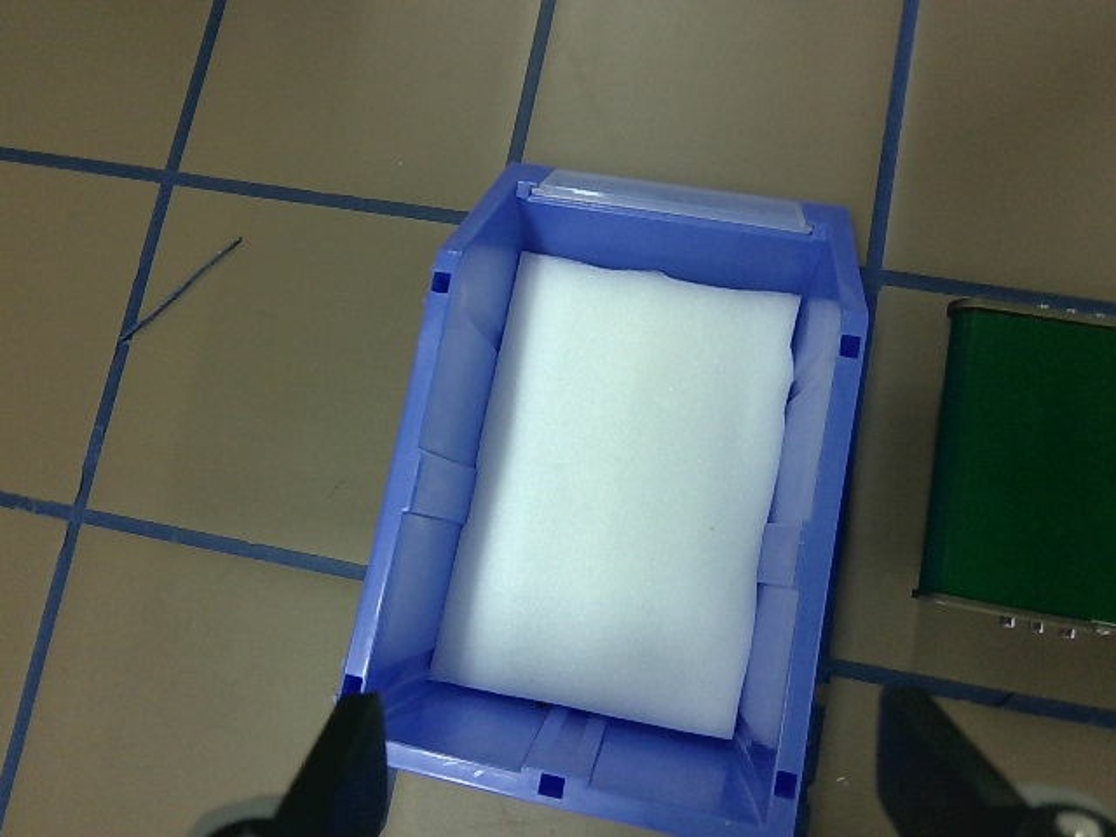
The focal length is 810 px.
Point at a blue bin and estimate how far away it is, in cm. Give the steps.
Position in the image: (571, 759)
Edges: (392, 469), (834, 531)
Span in pixels = √((834 - 392)² + (531 - 469)²) = 446 px
Real span ≈ 20.0 cm
Depth = focal length · real span / span in pixels = 810 · 20.0 / 446 = 36.3 cm
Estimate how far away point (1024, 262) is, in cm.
49.4
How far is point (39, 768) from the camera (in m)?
0.511
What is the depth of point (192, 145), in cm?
57.1
